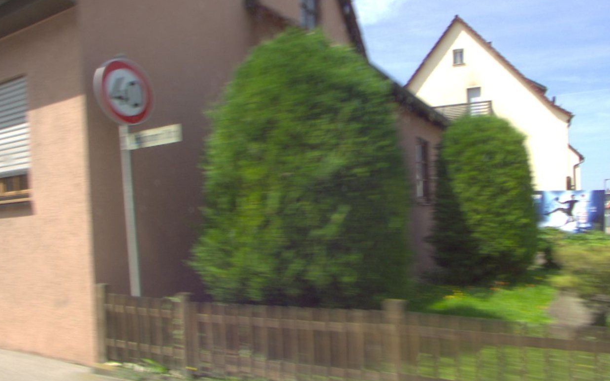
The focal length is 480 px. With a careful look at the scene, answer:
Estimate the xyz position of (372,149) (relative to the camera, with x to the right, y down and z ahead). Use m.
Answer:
(0.61, -0.35, 4.33)

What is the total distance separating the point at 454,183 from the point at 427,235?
2.45m

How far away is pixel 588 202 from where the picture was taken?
22350 millimetres

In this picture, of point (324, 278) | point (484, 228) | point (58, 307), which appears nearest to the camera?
point (324, 278)

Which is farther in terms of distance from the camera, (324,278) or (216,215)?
(216,215)

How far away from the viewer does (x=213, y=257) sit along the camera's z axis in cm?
448

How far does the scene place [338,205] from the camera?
4126 mm

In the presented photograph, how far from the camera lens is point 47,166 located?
4.98m

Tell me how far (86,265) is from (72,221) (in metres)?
0.45

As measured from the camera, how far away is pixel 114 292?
475cm

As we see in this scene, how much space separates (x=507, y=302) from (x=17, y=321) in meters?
6.12

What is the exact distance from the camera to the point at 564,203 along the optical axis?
2267 cm

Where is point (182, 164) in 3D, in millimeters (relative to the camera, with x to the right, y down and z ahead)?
(-1458, -294, 5791)

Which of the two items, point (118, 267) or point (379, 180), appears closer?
point (379, 180)

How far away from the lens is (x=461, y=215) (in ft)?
25.9

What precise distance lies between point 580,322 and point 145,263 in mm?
4588

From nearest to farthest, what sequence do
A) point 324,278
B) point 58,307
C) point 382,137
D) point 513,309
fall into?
point 324,278, point 382,137, point 58,307, point 513,309

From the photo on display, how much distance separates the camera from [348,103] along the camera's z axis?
4348 mm

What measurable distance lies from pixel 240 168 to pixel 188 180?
5.69 ft

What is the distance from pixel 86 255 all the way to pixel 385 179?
9.63ft

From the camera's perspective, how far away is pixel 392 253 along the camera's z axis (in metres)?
4.44

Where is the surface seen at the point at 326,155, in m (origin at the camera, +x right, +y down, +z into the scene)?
(0.19, -0.28, 4.18)
